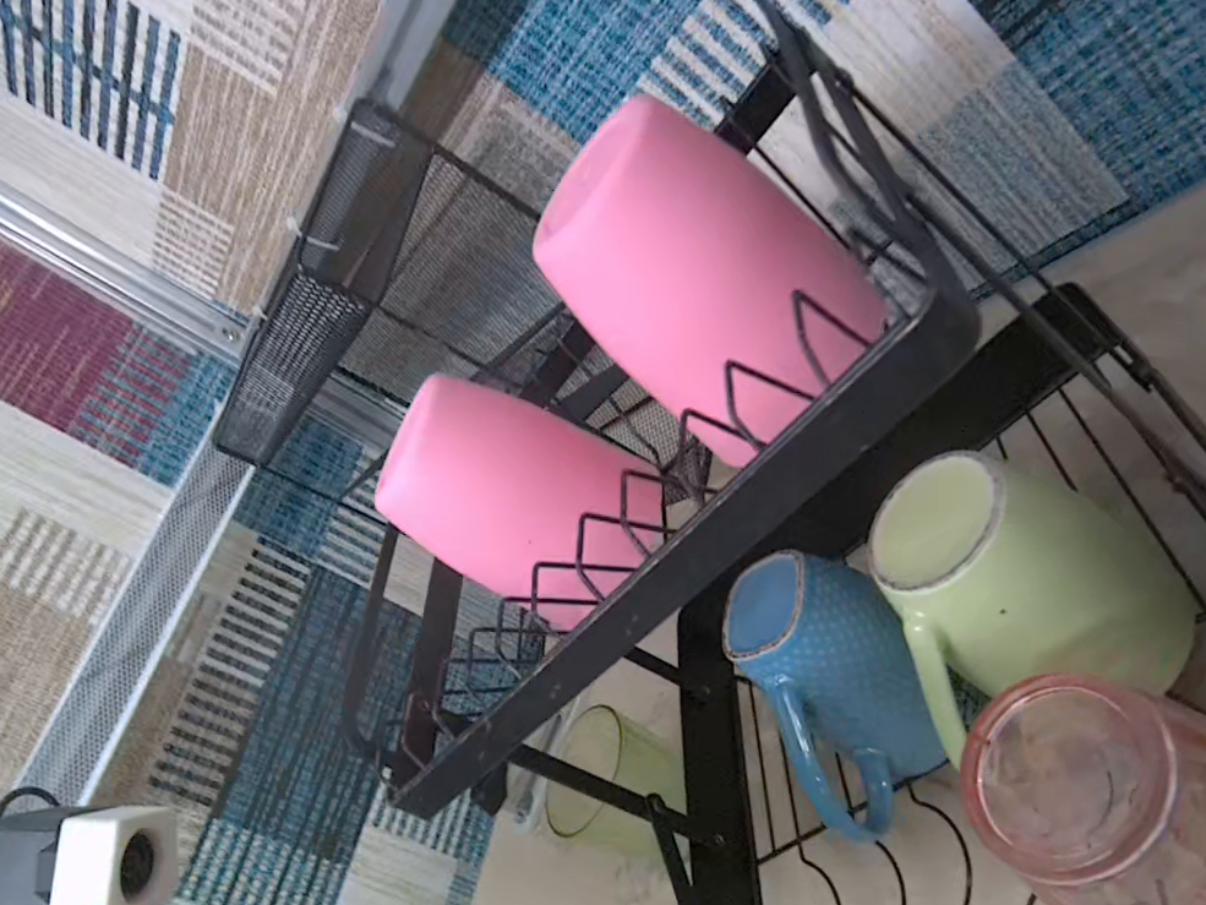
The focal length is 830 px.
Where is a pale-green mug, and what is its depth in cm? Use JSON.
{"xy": [1021, 585], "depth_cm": 29.8}
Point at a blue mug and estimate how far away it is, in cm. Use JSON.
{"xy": [818, 652], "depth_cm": 37.0}
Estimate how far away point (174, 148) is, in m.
0.66
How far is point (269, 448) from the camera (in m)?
0.71
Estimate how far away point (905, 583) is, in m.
0.32
